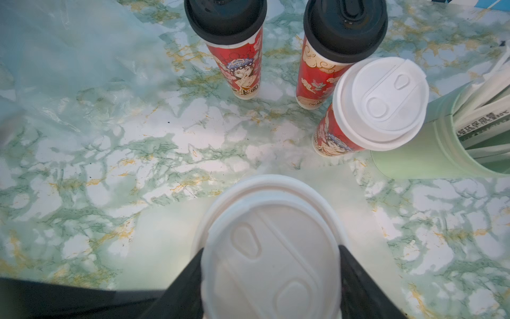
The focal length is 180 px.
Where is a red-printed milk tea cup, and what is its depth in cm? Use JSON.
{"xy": [270, 248], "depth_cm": 8.8}
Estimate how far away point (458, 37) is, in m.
0.39
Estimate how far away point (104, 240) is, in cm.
31.2
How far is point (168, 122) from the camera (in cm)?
34.6
